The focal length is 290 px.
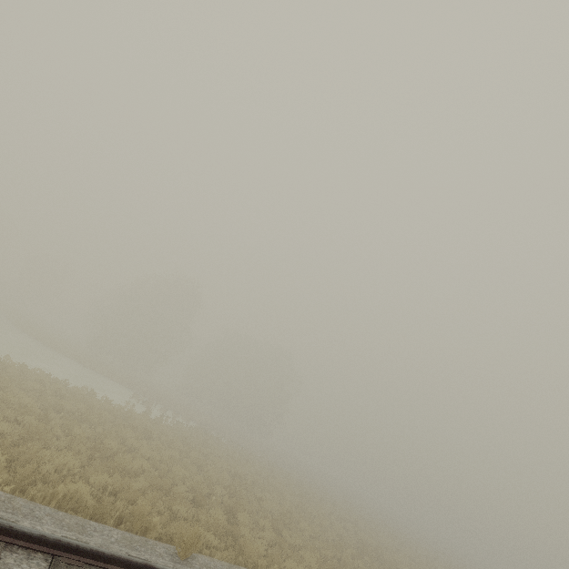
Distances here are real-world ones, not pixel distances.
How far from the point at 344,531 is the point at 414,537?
25.5 meters

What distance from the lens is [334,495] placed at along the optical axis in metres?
32.8

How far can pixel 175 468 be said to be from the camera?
12.2 m

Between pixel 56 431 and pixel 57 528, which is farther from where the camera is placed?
pixel 56 431

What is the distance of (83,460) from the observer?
8.86 m

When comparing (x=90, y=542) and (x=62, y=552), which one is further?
(x=90, y=542)

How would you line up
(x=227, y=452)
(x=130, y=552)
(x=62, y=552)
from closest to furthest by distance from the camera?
(x=62, y=552) → (x=130, y=552) → (x=227, y=452)

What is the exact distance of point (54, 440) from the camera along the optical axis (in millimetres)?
9412

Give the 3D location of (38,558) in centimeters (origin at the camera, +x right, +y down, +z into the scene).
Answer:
(-365, 407, 427)

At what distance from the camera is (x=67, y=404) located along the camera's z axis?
13122 millimetres

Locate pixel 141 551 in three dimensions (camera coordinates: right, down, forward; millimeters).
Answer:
(-2954, 5514, 5954)

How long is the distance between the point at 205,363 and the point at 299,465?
973 inches

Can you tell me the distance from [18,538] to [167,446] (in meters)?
13.6

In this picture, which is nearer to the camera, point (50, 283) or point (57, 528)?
point (57, 528)

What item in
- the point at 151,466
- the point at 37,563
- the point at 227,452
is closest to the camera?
the point at 37,563

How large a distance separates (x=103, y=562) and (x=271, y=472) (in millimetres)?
25018

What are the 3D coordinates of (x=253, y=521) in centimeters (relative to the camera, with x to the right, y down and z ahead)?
(-134, 1013, 1236)

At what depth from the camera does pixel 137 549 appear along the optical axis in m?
5.93

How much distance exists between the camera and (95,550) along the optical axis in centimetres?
467
